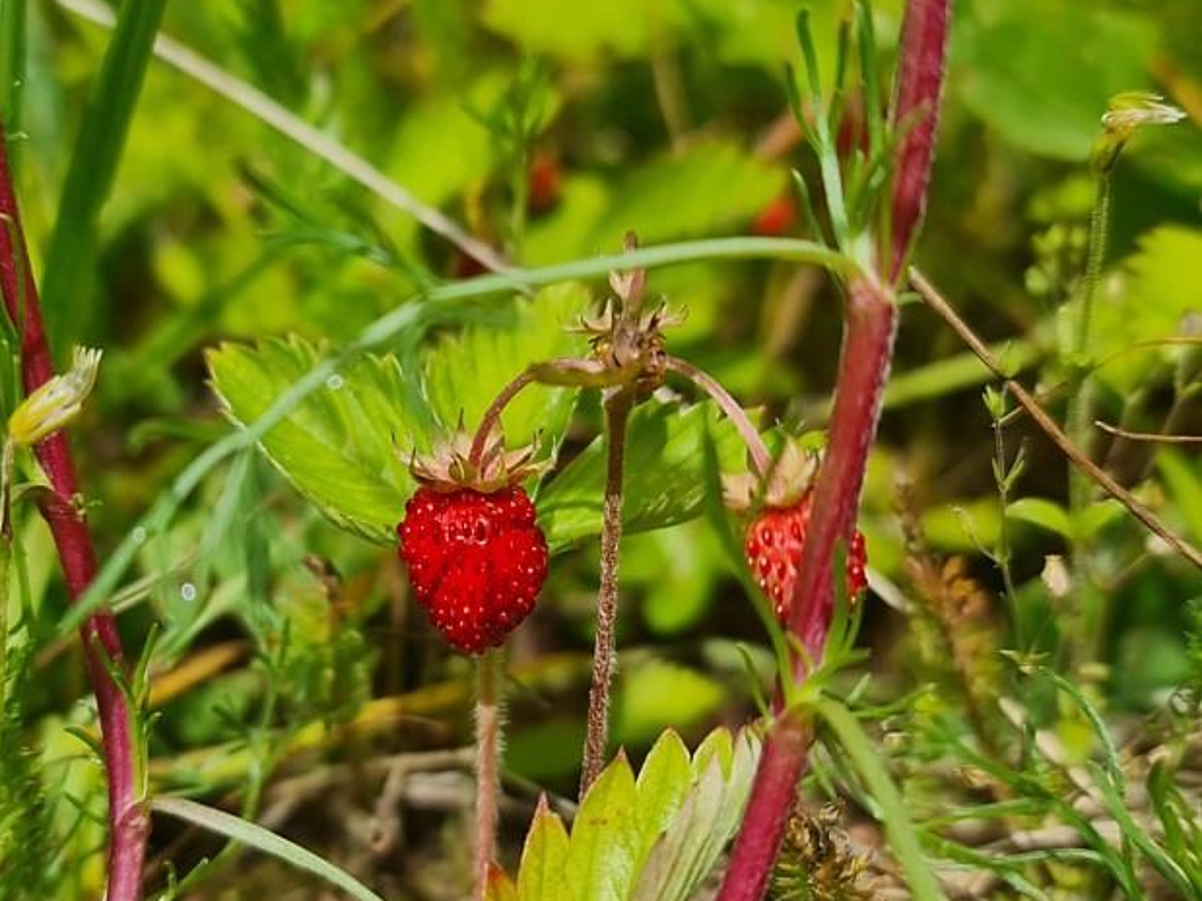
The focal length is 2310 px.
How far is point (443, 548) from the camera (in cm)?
18.8
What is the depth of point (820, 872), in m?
0.19
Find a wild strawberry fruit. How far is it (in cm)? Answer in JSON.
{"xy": [474, 542], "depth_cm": 18.8}
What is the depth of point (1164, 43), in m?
0.28
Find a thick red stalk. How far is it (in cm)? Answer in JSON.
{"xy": [752, 855], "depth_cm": 17.4}
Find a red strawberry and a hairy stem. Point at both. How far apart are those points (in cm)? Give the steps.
Red strawberry: at (785, 525), depth ≈ 18.5 cm
Hairy stem: at (606, 593), depth ≈ 18.9 cm
Gap in the image plane ≈ 1.5 cm
Depth gap = 18.9 − 18.5 = 0.4 cm
Total distance = √(gap in the image plane² + depth gap²) = √(1.5² + 0.4²) = 1.6 cm
